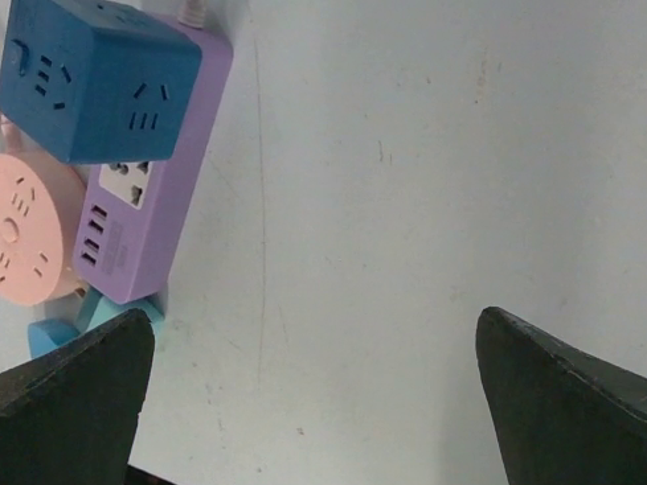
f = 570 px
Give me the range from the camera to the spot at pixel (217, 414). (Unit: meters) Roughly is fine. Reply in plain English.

The spot at pixel (217, 414) sits about 0.35 metres away.

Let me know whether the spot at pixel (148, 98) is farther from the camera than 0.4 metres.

no

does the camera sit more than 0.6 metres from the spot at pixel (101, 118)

no

